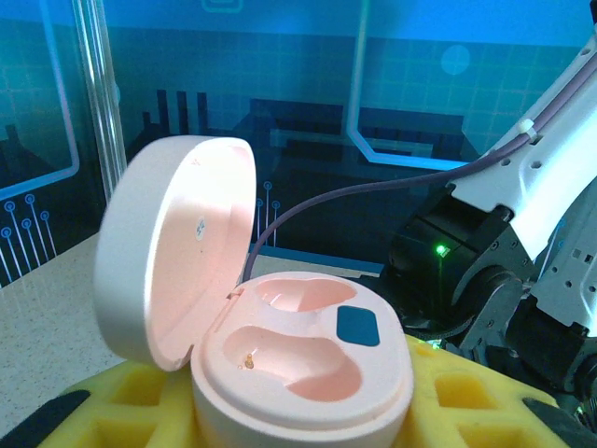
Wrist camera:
how far apart pixel (514, 220) and the case @ (298, 358)
In cm, please. 20.4 cm
Give the depth of the case @ (298, 358) relative to the camera. In cm, please. 6.3 cm
How much distance separates the camera from pixel (86, 133), in cm? 71.7 cm
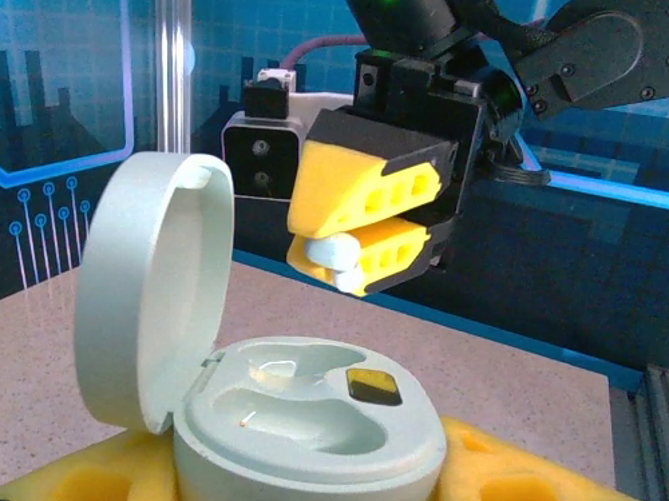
how far apart the pale charging case @ (308, 469) and the pale earbud @ (335, 255)
In cm, please. 12.7 cm
Give the depth of the pale charging case @ (308, 469) relative to the camera. In cm, please. 6.6 cm
How much distance separates the camera from pixel (460, 96), in cm? 22.1 cm
